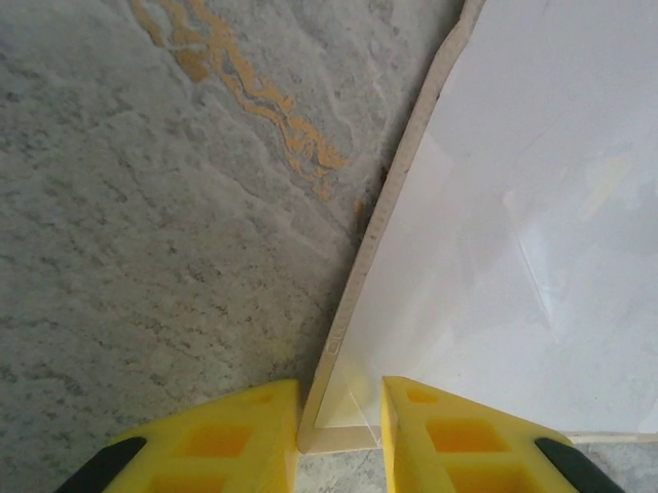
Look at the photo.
- Which one is deeper in the image, the spot at <628, 418> or the spot at <333, 349>?
- The spot at <628, 418>
- depth of the spot at <531, 298>
Roughly is fine.
- About 12 cm
- Let me know the depth of the spot at <331, 413>. Roughly is fine.
- About 10 cm
- The spot at <290, 440> — depth? Roughly is fine.
- About 8 cm
- What's the distance from my viewpoint to the spot at <303, 318>? Roughly is fine.
- About 9 cm
